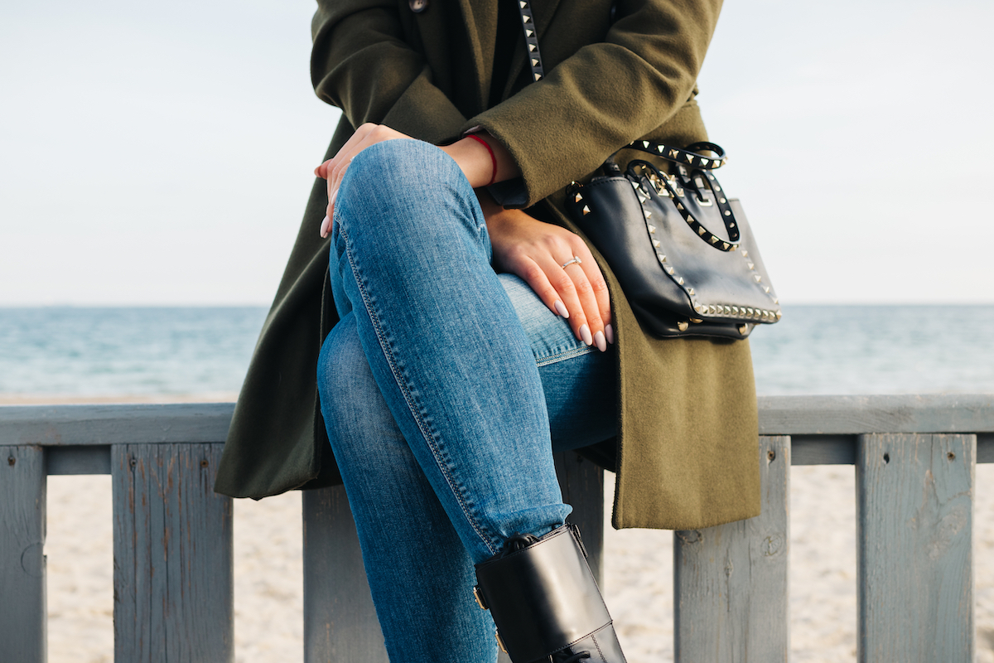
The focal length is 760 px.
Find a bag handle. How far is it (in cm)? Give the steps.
Position in the image: (687, 212)
Endpoints: (635, 159), (740, 238)
Span in pixels = sqrt((740 - 635)^2 + (238 - 159)^2) = 131 px
Real span ≈ 12.5 cm
Depth = focal length * real span / span in pixels = 760 * 12.5 / 131 = 72.5 cm
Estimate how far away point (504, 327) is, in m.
0.54
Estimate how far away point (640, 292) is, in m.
0.64
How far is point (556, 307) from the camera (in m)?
0.62
